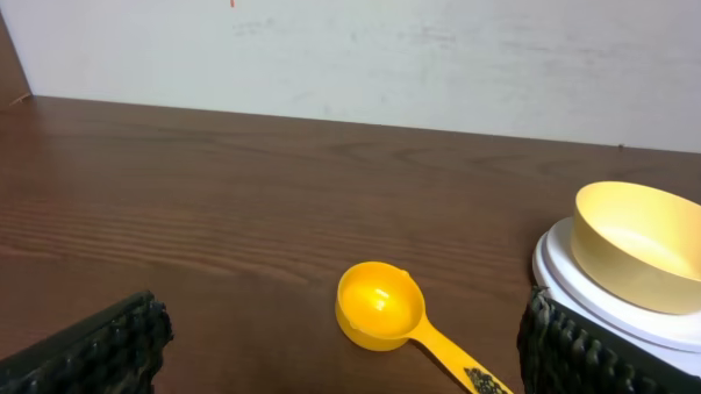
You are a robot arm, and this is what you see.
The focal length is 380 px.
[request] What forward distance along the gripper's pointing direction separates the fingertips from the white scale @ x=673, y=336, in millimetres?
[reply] 116 mm
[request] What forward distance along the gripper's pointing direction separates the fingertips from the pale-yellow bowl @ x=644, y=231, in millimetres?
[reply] 201 mm
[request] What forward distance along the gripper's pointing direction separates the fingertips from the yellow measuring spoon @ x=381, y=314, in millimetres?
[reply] 144 mm
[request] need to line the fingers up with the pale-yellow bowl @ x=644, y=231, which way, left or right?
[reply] right
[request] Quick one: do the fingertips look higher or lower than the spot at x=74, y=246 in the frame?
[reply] lower
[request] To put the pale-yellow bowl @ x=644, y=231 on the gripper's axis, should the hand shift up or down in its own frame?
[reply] down
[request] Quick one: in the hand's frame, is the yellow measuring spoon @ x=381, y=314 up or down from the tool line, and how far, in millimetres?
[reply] 143 mm down
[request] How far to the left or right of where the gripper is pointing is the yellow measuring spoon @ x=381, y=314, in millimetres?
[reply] 27 mm to the right
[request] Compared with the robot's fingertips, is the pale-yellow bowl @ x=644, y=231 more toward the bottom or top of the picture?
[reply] top
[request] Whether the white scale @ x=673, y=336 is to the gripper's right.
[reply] yes
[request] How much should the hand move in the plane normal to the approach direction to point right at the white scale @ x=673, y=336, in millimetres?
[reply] 226 mm to the right, then 135 mm down
